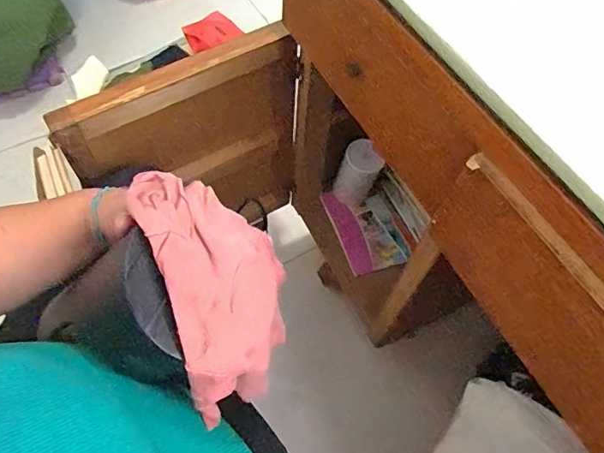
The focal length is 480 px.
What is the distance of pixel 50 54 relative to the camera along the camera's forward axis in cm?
123.1

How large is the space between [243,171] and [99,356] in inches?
19.31

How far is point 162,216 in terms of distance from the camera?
316 mm

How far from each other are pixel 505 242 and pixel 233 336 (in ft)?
2.151

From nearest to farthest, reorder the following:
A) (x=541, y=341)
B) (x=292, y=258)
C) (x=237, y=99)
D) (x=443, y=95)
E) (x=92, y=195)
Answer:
(x=92, y=195)
(x=237, y=99)
(x=443, y=95)
(x=541, y=341)
(x=292, y=258)

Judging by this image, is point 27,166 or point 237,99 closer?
point 237,99

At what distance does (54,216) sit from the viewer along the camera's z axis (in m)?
0.398

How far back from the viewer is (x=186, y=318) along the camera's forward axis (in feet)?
1.004

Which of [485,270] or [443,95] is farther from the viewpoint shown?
[485,270]

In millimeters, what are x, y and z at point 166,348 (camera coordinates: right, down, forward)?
(-87, 78, 306)

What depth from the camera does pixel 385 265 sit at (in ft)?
2.953

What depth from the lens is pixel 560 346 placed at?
31.49 inches

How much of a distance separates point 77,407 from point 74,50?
1.559 metres

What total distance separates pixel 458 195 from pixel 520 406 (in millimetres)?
395

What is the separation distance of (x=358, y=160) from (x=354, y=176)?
34 mm

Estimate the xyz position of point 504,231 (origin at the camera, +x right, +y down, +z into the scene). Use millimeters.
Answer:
(345, 8, 834)

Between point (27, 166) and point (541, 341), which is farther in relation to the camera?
point (27, 166)

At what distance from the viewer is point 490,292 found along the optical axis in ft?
2.809

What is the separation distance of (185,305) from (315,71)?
0.483m

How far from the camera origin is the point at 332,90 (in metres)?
0.733

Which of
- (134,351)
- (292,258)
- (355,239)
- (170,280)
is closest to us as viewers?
(170,280)

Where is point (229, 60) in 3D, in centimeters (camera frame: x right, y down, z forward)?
(-9.1, -20.7, 58.7)

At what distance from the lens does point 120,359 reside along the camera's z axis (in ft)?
1.203
